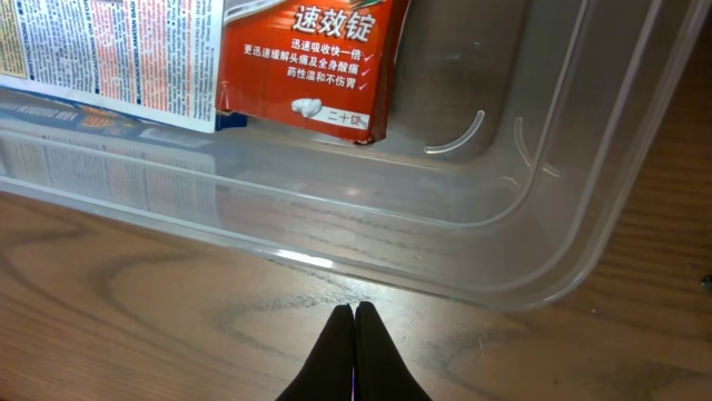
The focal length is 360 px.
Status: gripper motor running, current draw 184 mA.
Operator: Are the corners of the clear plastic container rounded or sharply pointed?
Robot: The container's corners are rounded.
Operator: I'd like the distance from the camera to the spot at (x=122, y=56). Tell me briefly.
Robot: 0.165m from the camera.
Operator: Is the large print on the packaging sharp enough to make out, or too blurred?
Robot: The large print is sharp enough to make out.
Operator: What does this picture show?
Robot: A clear plastic container on a wood-grain surface holds a red box with Chinese text and a pack covered in small print, with a dark gripper at the bottom edge.
Operator: The red box at (x=317, y=61) from the spot at (x=122, y=56), distance? Answer in a sentence.
Robot: It's about 0.099m.
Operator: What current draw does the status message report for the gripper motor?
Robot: The reported current draw is 184 mA.
Operator: In three-dimensional space, how far apart are point (x=99, y=301) and point (x=382, y=46)? Answer in a sentence.
Robot: It's about 0.265m.
